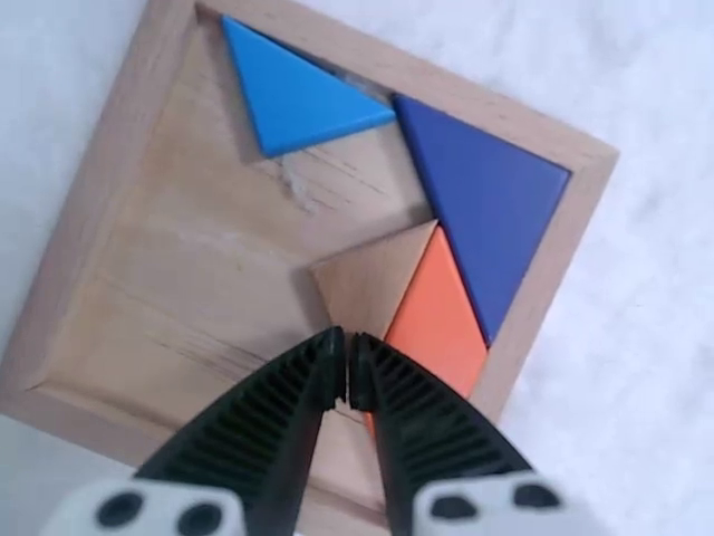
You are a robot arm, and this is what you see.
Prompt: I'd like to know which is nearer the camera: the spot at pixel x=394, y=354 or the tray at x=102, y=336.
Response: spot at pixel x=394, y=354

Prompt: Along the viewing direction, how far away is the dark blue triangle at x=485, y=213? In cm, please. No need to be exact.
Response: 13

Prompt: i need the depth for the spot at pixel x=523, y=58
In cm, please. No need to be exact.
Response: 13

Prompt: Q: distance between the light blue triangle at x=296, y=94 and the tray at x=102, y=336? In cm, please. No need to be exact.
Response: 8

